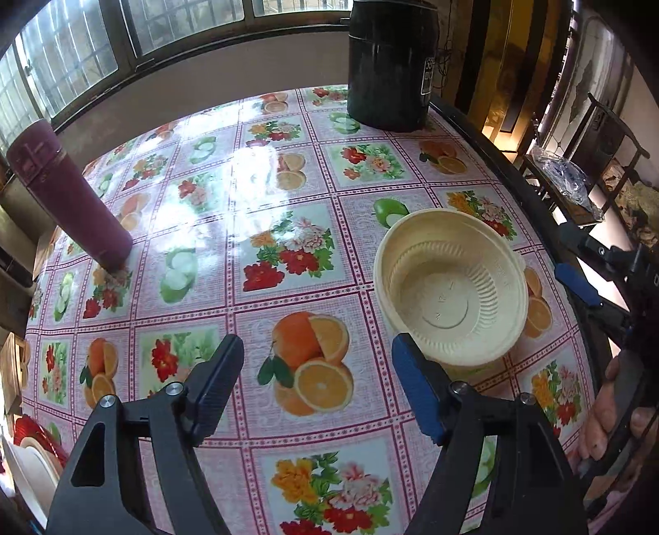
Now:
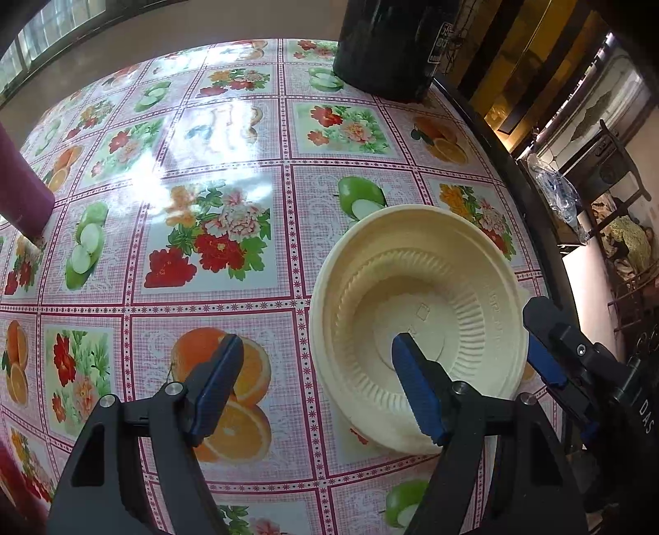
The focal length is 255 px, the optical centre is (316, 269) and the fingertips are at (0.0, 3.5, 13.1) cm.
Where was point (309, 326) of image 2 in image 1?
[371, 302]
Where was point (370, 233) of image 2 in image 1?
[401, 232]
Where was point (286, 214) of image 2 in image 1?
[342, 231]
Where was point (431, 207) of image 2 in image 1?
[438, 209]
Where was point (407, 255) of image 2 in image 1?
[430, 246]
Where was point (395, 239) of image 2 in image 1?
[419, 236]
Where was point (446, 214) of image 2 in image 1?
[450, 212]
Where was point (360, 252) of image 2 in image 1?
[396, 248]
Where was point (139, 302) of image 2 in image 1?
[240, 302]
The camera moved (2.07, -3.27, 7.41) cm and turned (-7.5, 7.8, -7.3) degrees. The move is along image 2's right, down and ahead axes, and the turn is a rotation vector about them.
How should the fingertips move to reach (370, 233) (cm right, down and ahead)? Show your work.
Same point in image 1: (401, 232)
Lens distortion: small
Corrected for the turn = (401, 232) rotated by (7.5, -7.8, 7.3) degrees = (372, 208)
Disparity in y = 208 - 233 = -25 px
Pixels from centre = 208 - 269 = -61 px
Depth = (focal length * move down - pixels from centre * move ahead) / disparity = (255 * (-3.27) - (-61) * 7.41) / (-25) = (-833.85 - (-452.01)) / (-25) = -381.84 / (-25) = 15.3 cm
Right of the camera = (x - centre x) * depth / focal length = (370 - 316) * 15.3 / 255 = 3.2 cm
Down from the camera = (y - centre y) * depth / focal length = (233 - 269) * 15.3 / 255 = -2.2 cm
Offset = (right, down, depth) - fingertips = (3.2, -2.2, 15.3) - (0.0, 3.5, 13.1) = (3.2, -5.7, 2.2) cm
Between the fingers? no
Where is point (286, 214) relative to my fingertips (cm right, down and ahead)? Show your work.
Same point in image 1: (342, 231)
Lens distortion: small
Corrected for the turn = (342, 231) rotated by (7.5, -7.8, 7.3) degrees = (314, 198)
Disparity in x = 314 - 286 = 28 px
Pixels from centre = 314 - 316 = -2 px
Depth = (focal length * move right - pixels from centre * move ahead) / disparity = (255 * 2.07 - (-2) * 7.41) / 28 = (527.85 - (-14.82)) / 28 = 542.67 / 28 = 19.4 cm
Right of the camera = (x - centre x) * depth / focal length = (286 - 316) * 19.4 / 255 = -2.3 cm
Down from the camera = (y - centre y) * depth / focal length = (214 - 269) * 19.4 / 255 = -4.2 cm
Offset = (right, down, depth) - fingertips = (-2.3, -4.2, 19.4) - (0.0, 3.5, 13.1) = (-2.3, -7.7, 6.3) cm
Between the fingers? no
